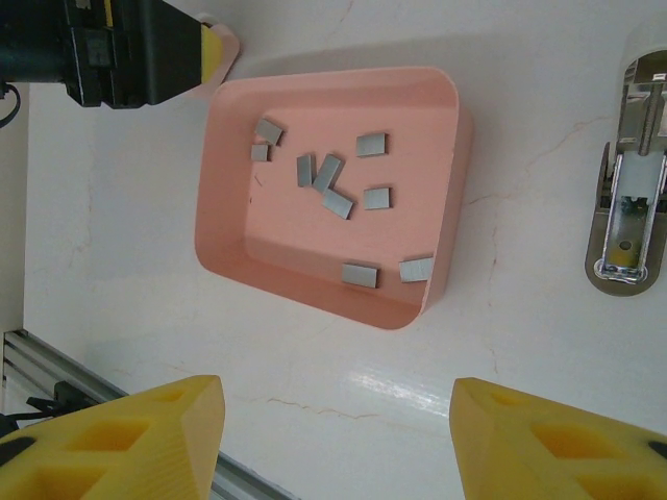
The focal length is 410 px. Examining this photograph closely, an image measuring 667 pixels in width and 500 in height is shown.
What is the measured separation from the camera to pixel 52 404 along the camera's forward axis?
0.508 metres

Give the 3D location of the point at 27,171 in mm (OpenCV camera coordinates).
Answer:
(-448, -116, 597)

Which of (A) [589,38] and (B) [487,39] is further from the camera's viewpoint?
(B) [487,39]

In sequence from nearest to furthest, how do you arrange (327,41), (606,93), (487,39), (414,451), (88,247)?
(606,93) < (487,39) < (414,451) < (327,41) < (88,247)

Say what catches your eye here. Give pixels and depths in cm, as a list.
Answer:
- metal stapler [624,199]: 16.6 cm

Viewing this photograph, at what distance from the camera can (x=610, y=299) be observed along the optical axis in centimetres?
18.7

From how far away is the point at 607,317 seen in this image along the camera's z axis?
7.37 inches

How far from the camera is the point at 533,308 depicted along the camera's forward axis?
20.6cm

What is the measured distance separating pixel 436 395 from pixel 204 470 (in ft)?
0.591

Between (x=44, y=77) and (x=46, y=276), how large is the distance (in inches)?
16.40

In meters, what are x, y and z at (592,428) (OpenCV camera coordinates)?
(0.043, 0.030, 0.067)

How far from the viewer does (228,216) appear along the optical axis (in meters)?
0.310

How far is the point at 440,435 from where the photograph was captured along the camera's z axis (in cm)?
23.4

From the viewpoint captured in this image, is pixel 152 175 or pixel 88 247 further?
pixel 88 247

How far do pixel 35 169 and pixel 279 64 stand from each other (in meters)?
0.473

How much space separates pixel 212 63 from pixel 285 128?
0.210 ft

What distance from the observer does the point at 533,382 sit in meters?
0.206

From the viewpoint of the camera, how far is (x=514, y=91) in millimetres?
209
